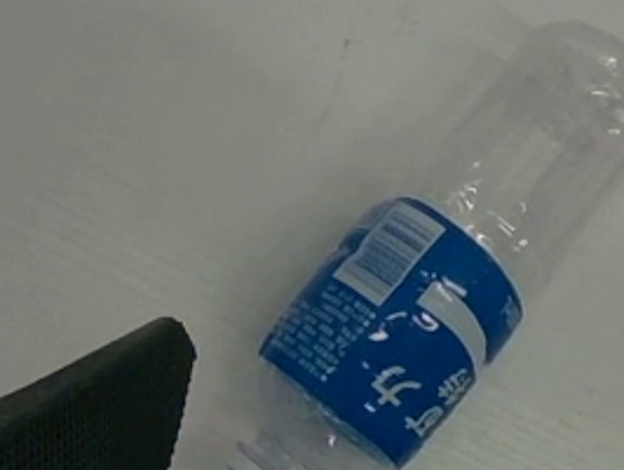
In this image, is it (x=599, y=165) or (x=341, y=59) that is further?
(x=341, y=59)

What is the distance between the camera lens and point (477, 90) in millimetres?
366

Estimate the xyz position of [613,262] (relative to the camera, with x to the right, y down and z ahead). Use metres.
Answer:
(0.122, 0.011, 0.358)

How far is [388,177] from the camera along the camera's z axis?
0.355m

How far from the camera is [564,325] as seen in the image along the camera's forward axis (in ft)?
1.149

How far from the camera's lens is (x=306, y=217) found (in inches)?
13.69

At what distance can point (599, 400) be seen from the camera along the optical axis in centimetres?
34.5

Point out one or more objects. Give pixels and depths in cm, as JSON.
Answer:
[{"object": "blue bottle", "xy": [414, 323], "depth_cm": 27.9}]

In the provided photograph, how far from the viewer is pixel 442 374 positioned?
28.2 centimetres

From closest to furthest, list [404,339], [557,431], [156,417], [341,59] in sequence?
[156,417] → [404,339] → [557,431] → [341,59]

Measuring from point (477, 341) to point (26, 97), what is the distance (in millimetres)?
181

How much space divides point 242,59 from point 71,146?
0.069 m

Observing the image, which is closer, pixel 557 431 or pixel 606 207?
pixel 557 431

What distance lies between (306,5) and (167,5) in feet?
0.169

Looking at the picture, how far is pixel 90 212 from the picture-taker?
339 millimetres

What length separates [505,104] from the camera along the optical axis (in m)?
0.305

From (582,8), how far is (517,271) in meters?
0.142

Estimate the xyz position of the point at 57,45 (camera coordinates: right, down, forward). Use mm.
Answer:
(-89, -68, 351)
